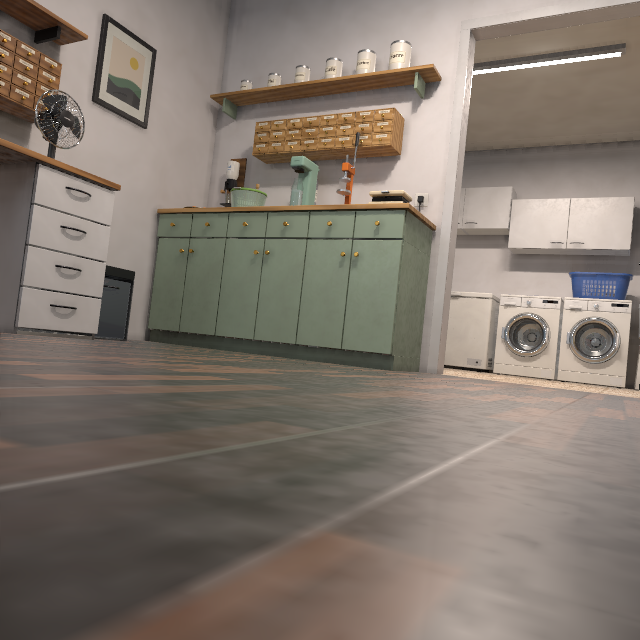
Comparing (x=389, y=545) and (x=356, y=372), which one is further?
(x=356, y=372)

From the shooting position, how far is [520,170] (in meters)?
6.670

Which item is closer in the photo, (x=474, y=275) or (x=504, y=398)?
(x=504, y=398)

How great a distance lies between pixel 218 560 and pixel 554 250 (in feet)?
21.600

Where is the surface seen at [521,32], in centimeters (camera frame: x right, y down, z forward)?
(120.4, -171.8, 342.2)

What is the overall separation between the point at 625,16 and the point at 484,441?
11.406 ft

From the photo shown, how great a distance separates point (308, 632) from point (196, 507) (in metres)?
0.119

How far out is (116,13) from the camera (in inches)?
134.42

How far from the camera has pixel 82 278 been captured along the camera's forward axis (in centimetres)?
264.6

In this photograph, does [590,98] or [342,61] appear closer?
[342,61]

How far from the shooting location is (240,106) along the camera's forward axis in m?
4.209

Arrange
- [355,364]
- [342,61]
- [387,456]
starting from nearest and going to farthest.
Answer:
[387,456]
[355,364]
[342,61]

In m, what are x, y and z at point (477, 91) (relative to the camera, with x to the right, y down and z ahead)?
(1.491, -2.164, 5.423)

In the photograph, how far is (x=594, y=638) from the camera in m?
0.177

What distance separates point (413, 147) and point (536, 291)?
3539mm

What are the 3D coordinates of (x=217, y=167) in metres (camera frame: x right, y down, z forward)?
(-0.762, -1.133, 4.255)

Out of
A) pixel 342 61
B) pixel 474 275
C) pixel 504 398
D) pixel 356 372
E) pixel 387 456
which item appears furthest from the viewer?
pixel 474 275

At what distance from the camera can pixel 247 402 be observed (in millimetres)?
739

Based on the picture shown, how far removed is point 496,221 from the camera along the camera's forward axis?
21.082ft

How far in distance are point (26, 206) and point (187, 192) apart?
1731mm

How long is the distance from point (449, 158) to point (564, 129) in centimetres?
336.2

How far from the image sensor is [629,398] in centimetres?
268.5

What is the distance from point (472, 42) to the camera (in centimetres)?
350.2
